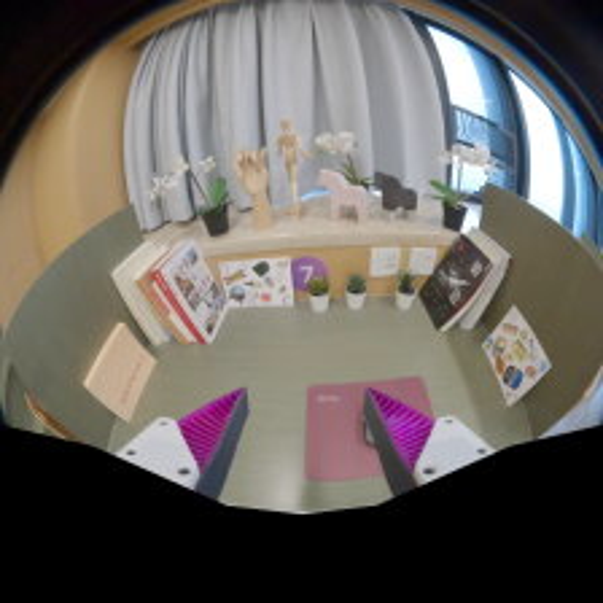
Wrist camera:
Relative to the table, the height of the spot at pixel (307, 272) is 9.9 cm.
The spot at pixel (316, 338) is 0.0 cm above the table.
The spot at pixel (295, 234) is 21.3 cm above the table.
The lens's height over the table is 44.8 cm.
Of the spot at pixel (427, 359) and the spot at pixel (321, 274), the spot at pixel (321, 274) is higher.
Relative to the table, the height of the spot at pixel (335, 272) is 9.4 cm.
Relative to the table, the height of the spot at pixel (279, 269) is 11.6 cm.
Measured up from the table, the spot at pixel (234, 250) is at 18.3 cm.
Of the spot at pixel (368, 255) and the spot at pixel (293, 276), the spot at pixel (368, 255) is higher.
